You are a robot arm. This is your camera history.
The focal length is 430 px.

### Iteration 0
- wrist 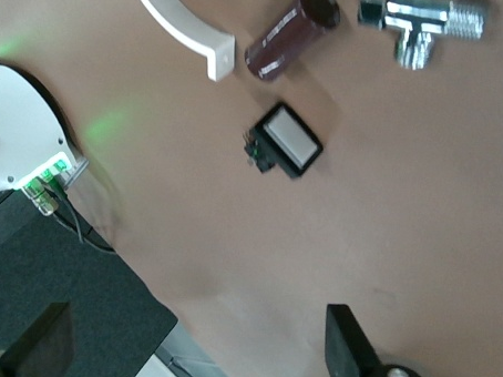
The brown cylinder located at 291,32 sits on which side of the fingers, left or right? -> right
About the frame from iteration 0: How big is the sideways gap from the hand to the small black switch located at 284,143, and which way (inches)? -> right by 2.0 in
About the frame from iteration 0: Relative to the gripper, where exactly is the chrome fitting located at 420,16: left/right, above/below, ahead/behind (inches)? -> right by 4.1 in, up by 5.1 in and forward by 2.1 in

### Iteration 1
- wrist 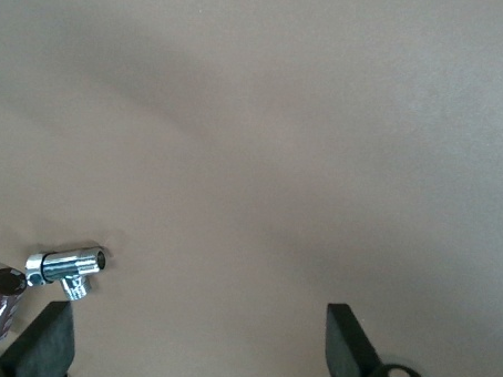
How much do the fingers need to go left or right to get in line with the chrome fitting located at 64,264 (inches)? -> left by 4.4 in
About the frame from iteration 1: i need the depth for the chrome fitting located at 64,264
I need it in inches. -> 12.8 in
